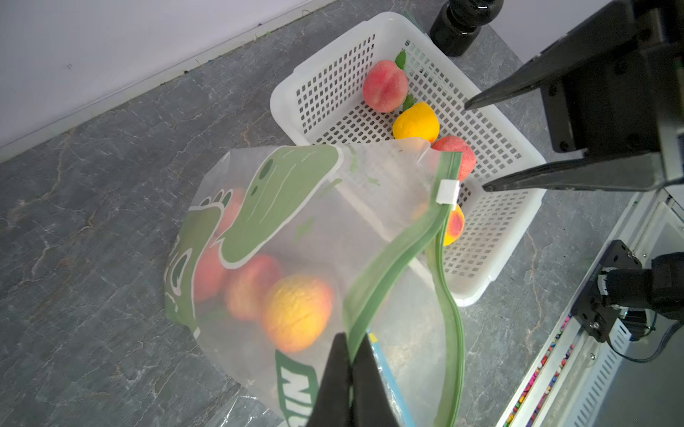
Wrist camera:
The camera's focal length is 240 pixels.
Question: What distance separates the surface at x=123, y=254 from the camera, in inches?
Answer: 12.5

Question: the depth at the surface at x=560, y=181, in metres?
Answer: 0.134

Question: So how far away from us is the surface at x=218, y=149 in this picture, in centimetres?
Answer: 37.2

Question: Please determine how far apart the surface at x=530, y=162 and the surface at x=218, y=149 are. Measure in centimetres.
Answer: 47.5

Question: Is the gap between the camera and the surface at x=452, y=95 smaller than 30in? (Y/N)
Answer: Y

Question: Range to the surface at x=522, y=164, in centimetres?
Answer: 37.0

